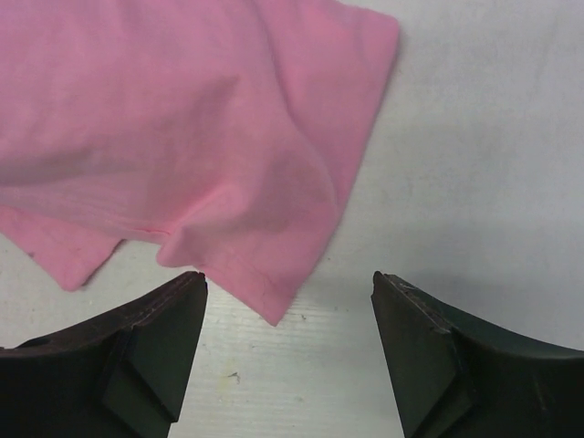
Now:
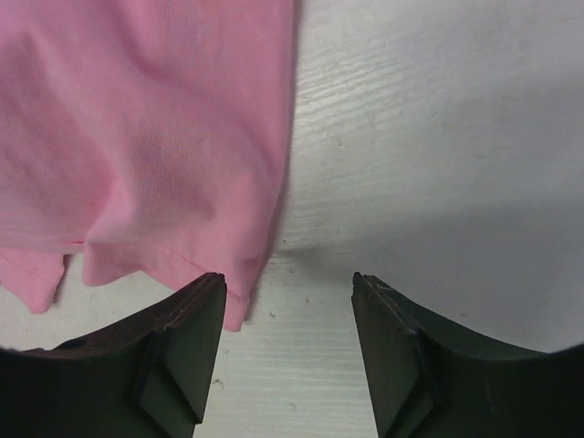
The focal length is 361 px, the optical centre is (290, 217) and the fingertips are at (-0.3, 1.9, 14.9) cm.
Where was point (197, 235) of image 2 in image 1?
[263, 242]
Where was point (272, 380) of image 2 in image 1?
[288, 376]
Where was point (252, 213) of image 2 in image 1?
[317, 232]
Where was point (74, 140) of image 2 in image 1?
[216, 148]
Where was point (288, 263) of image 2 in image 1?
[328, 277]
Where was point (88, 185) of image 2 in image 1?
[200, 184]
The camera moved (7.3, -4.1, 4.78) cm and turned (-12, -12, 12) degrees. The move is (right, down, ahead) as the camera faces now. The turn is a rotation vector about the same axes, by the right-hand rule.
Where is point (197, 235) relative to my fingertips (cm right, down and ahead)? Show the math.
Match in image 1: (263, 242)
Lens distortion: small
Without the rotation = (263, 242) rotated by (12, 12, -12) degrees = (337, 163)
Parallax in x = 337 - 197 = 140 px
Pixels from centre = 337 - 290 = 47 px
Depth = (focal length * move right - pixels from centre * move ahead) / parallax = (361 * 7.3 - 47 * 4.78) / 140 = (2635.3 - 224.66) / 140 = 2410.64 / 140 = 17.2 cm
Right of the camera = (x - centre x) * depth / focal length = (197 - 290) * 17.2 / 361 = -4.4 cm
Down from the camera = (y - centre y) * depth / focal length = (235 - 217) * 17.2 / 361 = 0.9 cm
Offset = (right, down, depth) - fingertips = (-4.4, 0.9, 17.2) - (-0.3, 1.9, 14.9) = (-4.1, -1.0, 2.3) cm
Between the fingers? no
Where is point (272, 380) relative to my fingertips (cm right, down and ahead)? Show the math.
Match in image 1: (288, 376)
Lens distortion: small
Without the rotation = (288, 376) rotated by (12, 12, -12) degrees = (387, 285)
Parallax in x = 387 - 272 = 115 px
Pixels from centre = 387 - 290 = 97 px
Depth = (focal length * move right - pixels from centre * move ahead) / parallax = (361 * 7.3 - 97 * 4.78) / 115 = (2635.3 - 463.66) / 115 = 2171.64 / 115 = 18.9 cm
Right of the camera = (x - centre x) * depth / focal length = (272 - 290) * 18.9 / 361 = -0.9 cm
Down from the camera = (y - centre y) * depth / focal length = (380 - 217) * 18.9 / 361 = 8.5 cm
Offset = (right, down, depth) - fingertips = (-0.9, 8.5, 18.9) - (-0.3, 1.9, 14.9) = (-0.6, 6.6, 4.0) cm
Between the fingers? no
